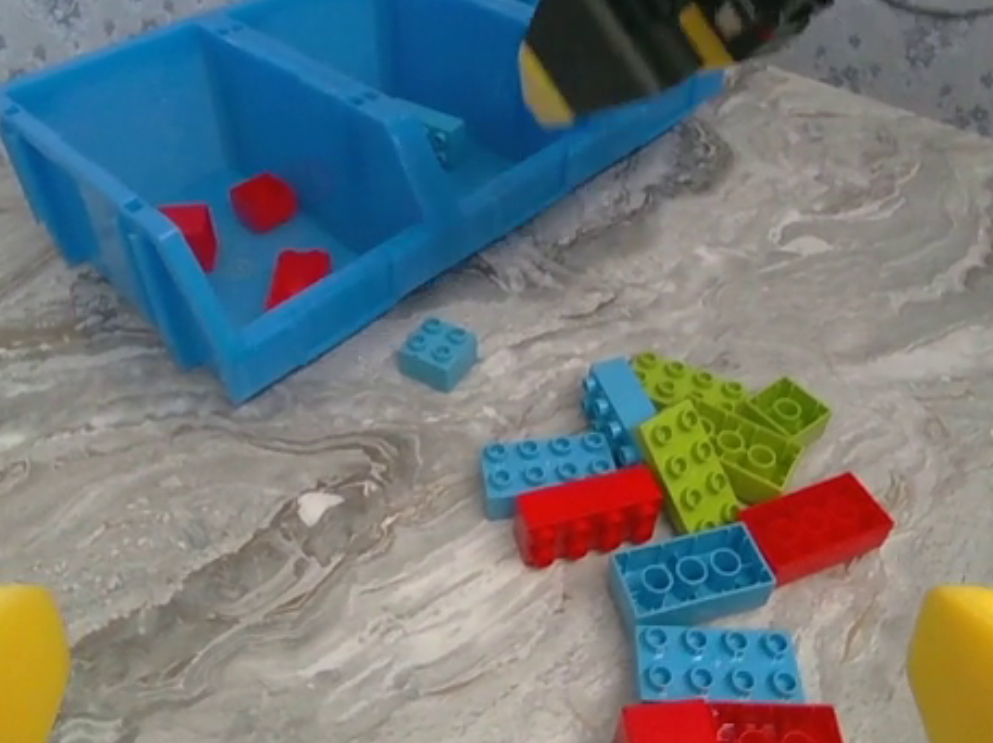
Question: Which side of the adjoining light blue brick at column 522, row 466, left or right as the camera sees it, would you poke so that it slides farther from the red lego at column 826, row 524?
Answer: right

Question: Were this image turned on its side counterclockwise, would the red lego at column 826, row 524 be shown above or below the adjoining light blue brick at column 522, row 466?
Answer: above

